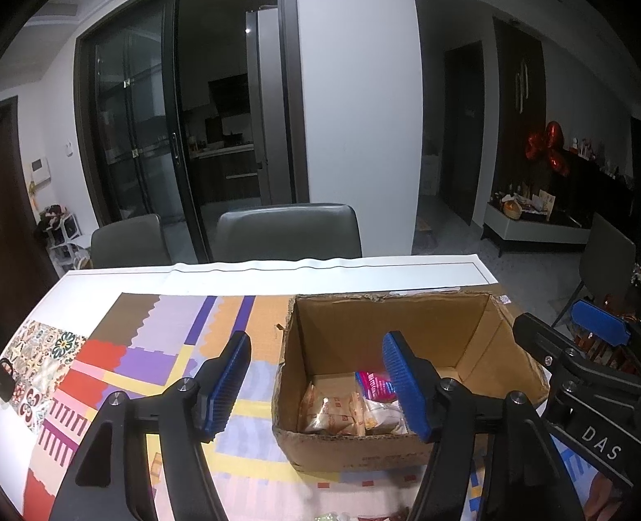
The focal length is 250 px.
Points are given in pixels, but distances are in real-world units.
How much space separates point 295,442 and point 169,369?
0.310 m

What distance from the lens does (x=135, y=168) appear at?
1.257 meters

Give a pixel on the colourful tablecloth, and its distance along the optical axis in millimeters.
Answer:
(146, 352), 363 millimeters

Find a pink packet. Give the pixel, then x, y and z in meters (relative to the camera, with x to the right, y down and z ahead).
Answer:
(373, 381), at (0.067, 0.150, 0.287)

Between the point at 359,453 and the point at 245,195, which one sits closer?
the point at 359,453

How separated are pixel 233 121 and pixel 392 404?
3664mm

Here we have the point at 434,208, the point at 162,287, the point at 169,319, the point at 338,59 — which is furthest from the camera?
the point at 434,208

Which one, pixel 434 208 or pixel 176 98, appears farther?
pixel 434 208

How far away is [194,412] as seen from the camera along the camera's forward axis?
66 millimetres

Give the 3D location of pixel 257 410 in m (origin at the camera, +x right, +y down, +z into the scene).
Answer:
(-0.083, 0.199, 0.289)

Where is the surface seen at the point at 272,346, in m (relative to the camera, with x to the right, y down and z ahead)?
(-0.077, 0.138, 0.388)

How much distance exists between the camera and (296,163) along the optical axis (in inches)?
47.48

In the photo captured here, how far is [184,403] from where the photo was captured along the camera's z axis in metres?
0.066

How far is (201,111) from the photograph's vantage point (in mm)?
2877

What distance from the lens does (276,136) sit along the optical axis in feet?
4.149

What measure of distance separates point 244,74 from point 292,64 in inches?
89.71

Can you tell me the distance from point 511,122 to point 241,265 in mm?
2495

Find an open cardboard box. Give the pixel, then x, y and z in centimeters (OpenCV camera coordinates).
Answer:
(381, 319), at (6.7, 6.4, 26.5)

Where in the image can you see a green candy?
[328,519]

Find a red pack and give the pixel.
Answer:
(381, 519)

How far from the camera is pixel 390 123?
1.090 metres

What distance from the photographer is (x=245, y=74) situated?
8.185 ft
